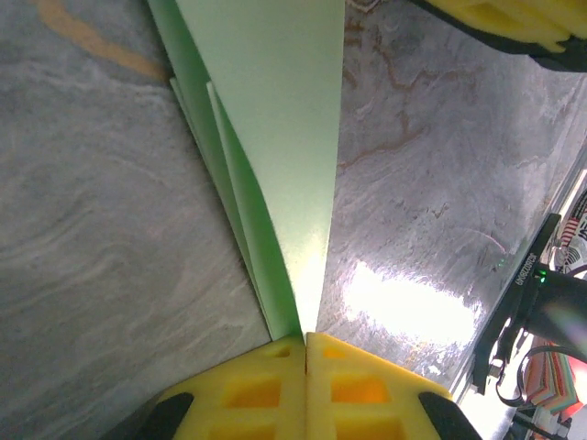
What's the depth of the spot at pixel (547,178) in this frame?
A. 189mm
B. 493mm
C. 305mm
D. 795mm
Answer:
C.
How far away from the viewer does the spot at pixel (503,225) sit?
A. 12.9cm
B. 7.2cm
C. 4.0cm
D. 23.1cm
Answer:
D.
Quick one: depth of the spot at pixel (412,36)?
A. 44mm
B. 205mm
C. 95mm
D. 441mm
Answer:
C.
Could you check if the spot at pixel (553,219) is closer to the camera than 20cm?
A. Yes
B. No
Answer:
B.
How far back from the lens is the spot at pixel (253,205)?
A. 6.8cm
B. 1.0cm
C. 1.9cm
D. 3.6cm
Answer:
A.
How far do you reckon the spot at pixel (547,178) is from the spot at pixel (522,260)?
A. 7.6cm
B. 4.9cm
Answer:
A.
